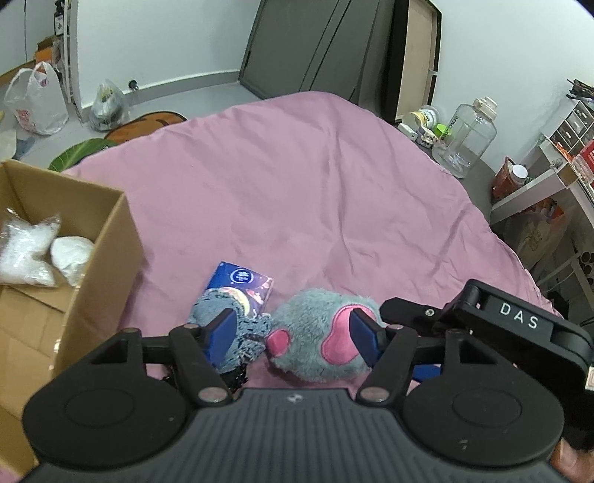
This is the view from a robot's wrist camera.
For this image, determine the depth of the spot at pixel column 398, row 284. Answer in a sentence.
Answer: I'd say 29.5 cm.
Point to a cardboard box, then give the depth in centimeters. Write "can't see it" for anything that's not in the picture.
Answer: column 92, row 260, 12.8 cm
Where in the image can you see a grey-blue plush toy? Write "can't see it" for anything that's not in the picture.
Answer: column 316, row 334
